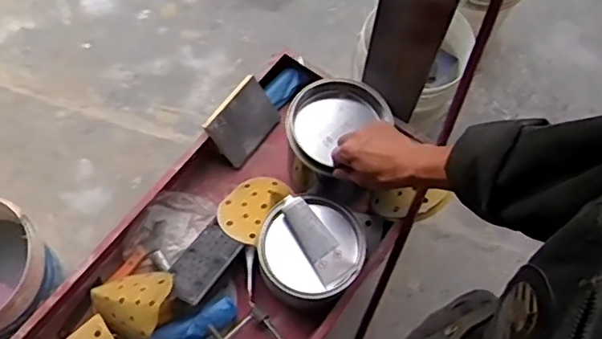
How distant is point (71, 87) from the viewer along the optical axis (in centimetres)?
177.0

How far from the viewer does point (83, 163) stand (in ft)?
5.390

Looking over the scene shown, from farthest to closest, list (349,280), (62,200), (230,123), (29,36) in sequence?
(29,36) > (62,200) > (230,123) > (349,280)

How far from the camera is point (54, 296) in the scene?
0.809 m

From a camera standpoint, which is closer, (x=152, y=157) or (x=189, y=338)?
(x=189, y=338)

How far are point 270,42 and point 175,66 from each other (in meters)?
0.305

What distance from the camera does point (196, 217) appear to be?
92.2 centimetres

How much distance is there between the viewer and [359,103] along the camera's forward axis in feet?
2.833

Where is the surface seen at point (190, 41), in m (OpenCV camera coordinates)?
(-0.355, -0.412, 1.881)

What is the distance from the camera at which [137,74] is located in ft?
5.948

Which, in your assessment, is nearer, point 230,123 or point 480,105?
point 230,123

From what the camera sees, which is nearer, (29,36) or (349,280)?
(349,280)

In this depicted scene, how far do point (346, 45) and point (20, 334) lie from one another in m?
1.350

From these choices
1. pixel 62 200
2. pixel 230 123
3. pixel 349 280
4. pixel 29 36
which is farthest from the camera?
pixel 29 36

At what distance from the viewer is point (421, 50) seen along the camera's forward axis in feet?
2.622

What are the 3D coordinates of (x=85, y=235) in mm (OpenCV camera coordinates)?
(-597, 183, 1618)

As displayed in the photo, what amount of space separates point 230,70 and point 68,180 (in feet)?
1.826

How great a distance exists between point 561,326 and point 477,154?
0.933 ft

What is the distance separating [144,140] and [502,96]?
1051 millimetres

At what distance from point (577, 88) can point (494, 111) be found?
0.830 feet

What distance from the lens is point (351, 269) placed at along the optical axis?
0.797m

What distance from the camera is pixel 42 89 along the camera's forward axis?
5.743 feet

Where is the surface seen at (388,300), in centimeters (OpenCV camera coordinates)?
(23.0, 34.4, 153.2)
